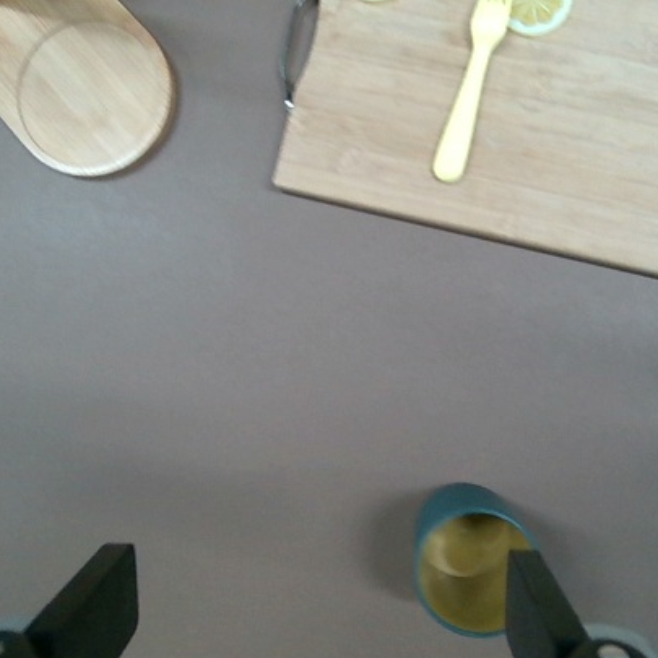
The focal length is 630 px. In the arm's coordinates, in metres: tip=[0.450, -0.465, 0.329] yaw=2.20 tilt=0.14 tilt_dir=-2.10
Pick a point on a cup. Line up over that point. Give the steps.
Cup: pixel (467, 528)
Where the gripper would land: (374, 438)
Gap right in the image ≈ 0.070 m
Gap up in the image ≈ -0.070 m
Image right, in the arm's axes = (cos(yaw), sin(yaw)) = (cos(2.20), sin(2.20)) = (-0.589, 0.808)
Image up, in the arm's axes = (-sin(yaw), cos(yaw)) = (-0.808, -0.589)
Move = gap right × image right + gap up × image up = 0.070 × (-0.589, 0.808) + (-0.070) × (-0.808, -0.589) = (0.015, 0.098) m
Target = tip + move = (0.450, -0.465) + (0.015, 0.098) = (0.465, -0.367) m
Distance to move = √(0.015² + 0.098²) = 0.099 m
Already lined up (within 0.02 m)? 0.099 ≥ 0.02, so no
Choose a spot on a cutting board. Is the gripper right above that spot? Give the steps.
Cutting board: pixel (597, 155)
Where the gripper would land: (374, 438)
Gap right in the image ≈ 0.175 m
Gap up in the image ≈ 0.214 m
Image right, in the arm's axes = (cos(yaw), sin(yaw)) = (cos(2.20), sin(2.20)) = (-0.589, 0.808)
Image up, in the arm's axes = (-sin(yaw), cos(yaw)) = (-0.808, -0.589)
Move = gap right × image right + gap up × image up = 0.175 × (-0.589, 0.808) + 0.214 × (-0.808, -0.589) = (-0.276, 0.015) m
Target = tip + move = (0.450, -0.465) + (-0.276, 0.015) = (0.174, -0.450) m
Distance to move = √((-0.276)² + 0.015²) = 0.276 m
Lined up (within 0.02 m)? 0.276 ≥ 0.02, so no
